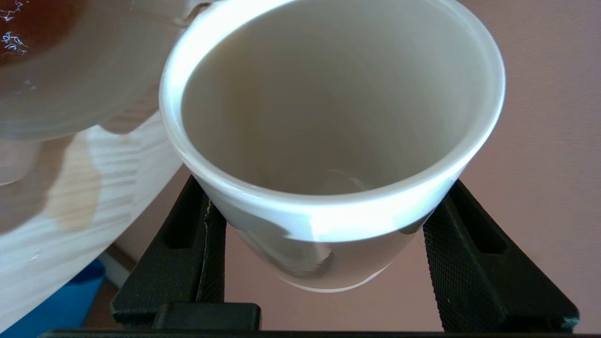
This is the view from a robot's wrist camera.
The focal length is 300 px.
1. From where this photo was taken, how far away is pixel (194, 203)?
8.7 cm from the camera.
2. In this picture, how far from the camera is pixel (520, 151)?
That's 26.4 cm.
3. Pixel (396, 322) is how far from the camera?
36.3 cm or so.
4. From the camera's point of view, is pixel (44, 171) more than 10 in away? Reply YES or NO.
NO
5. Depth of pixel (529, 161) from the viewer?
Looks like 26.3 cm.
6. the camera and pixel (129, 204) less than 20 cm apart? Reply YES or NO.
NO
